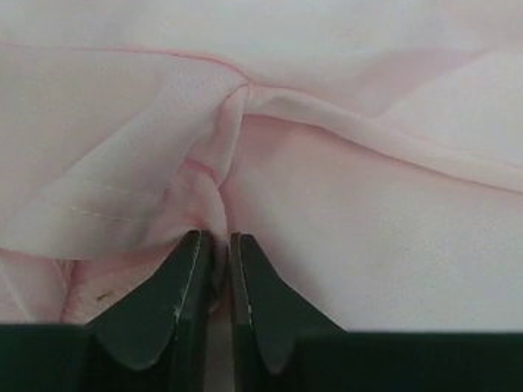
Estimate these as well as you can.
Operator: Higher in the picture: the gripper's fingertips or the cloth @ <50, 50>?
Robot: the cloth @ <50, 50>
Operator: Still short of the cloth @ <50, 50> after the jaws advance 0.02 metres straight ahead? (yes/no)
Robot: yes
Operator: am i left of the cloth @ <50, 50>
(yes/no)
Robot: no
